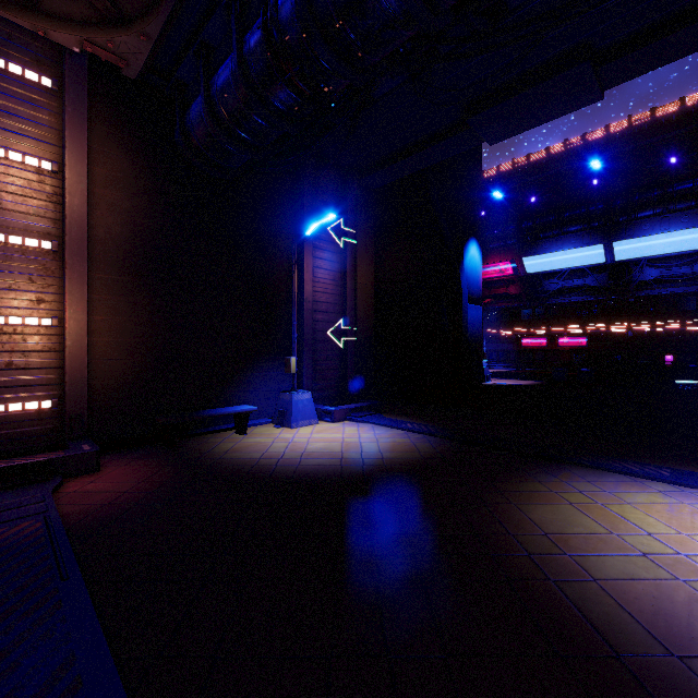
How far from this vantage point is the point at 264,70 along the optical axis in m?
6.63

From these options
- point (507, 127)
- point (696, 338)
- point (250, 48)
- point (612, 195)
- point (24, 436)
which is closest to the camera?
point (250, 48)

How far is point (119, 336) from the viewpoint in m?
8.55

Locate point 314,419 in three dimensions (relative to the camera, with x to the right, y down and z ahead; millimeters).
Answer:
(-1077, 2206, 10945)

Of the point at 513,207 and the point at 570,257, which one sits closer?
the point at 570,257

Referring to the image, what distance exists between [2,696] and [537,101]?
43.9 ft

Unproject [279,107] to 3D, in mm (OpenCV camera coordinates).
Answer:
(-1428, -4981, 7195)

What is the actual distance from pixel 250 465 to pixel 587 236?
23571 mm

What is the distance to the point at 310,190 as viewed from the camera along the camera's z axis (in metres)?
12.3

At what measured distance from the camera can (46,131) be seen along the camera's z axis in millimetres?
7465

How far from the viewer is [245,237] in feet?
36.0

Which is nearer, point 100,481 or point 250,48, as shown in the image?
point 100,481

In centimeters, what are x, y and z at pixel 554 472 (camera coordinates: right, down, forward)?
(393, 237, 667)

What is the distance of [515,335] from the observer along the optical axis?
38.2 meters

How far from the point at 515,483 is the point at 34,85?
12437 millimetres

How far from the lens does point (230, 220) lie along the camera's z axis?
34.8ft

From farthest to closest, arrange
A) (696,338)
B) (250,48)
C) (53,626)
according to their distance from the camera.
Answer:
(696,338), (250,48), (53,626)

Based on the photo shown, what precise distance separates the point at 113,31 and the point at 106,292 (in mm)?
5174

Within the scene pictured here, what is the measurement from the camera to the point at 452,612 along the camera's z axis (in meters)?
3.13

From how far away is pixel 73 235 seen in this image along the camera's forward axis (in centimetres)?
761

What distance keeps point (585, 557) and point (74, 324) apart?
9.84 metres

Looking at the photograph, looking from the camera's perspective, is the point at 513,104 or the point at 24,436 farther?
the point at 513,104

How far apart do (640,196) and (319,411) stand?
21862 mm
